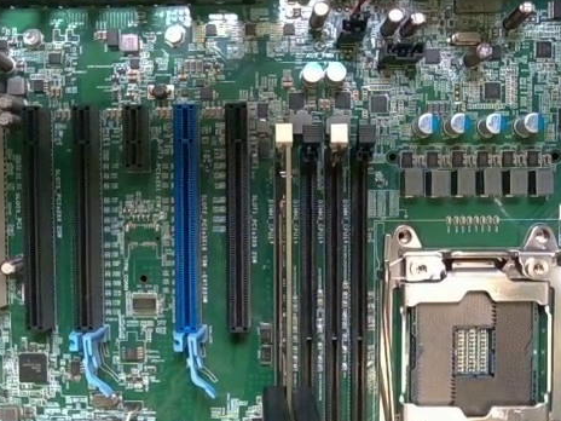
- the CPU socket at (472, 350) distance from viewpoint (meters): 0.197
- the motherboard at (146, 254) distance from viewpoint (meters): 0.194
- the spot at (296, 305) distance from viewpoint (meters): 0.195
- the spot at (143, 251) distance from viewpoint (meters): 0.194
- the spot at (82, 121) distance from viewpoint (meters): 0.186
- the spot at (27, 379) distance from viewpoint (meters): 0.191
